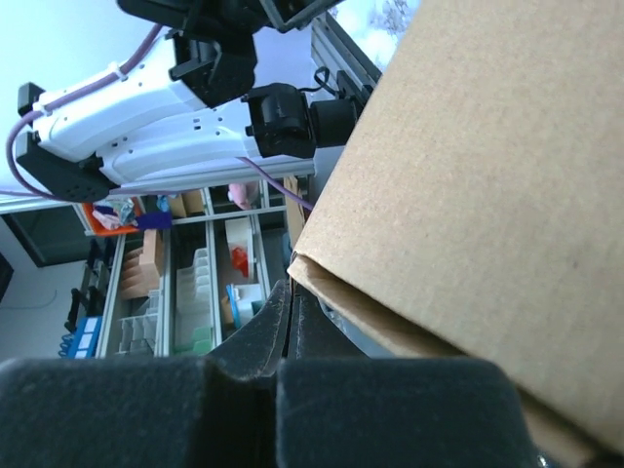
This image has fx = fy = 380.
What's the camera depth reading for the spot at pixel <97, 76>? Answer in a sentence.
The spot at pixel <97, 76> has a depth from the camera of 377 millimeters.
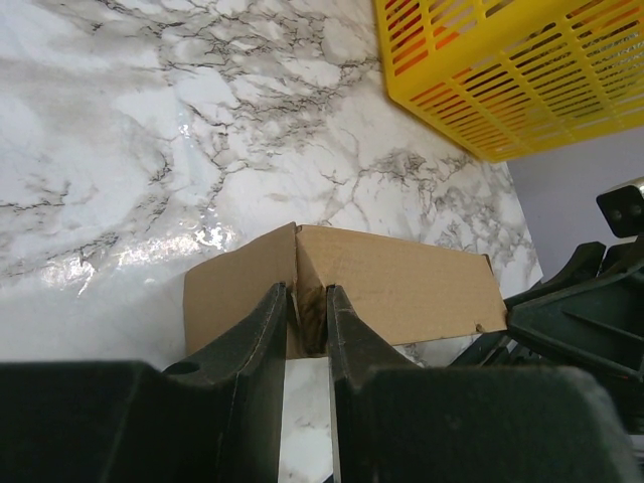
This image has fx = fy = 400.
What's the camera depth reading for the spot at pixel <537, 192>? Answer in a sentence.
The spot at pixel <537, 192> has a depth from the camera of 684 millimeters.
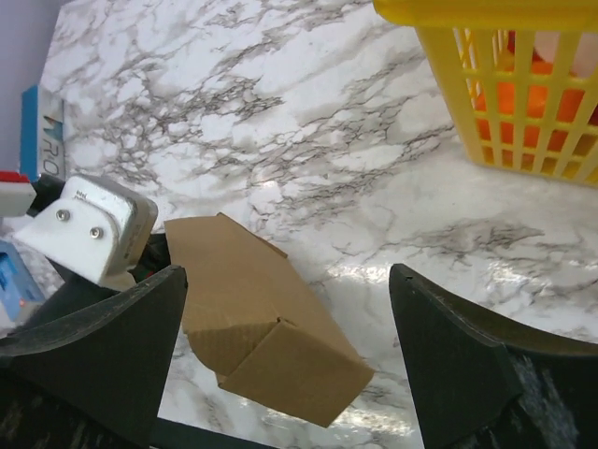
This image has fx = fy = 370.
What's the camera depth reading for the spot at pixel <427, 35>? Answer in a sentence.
The spot at pixel <427, 35> has a depth from the camera of 171 millimeters.
